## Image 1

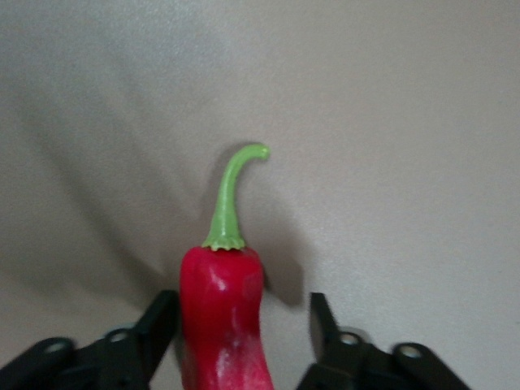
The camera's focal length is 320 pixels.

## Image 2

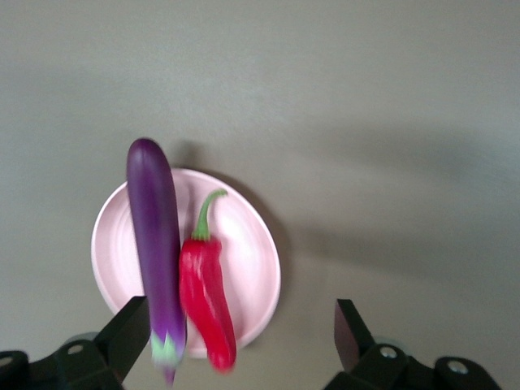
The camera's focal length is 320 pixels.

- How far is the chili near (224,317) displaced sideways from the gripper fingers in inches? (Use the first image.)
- Left 0.2 inches
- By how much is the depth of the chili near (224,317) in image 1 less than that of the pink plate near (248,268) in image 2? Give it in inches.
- 7.6 inches
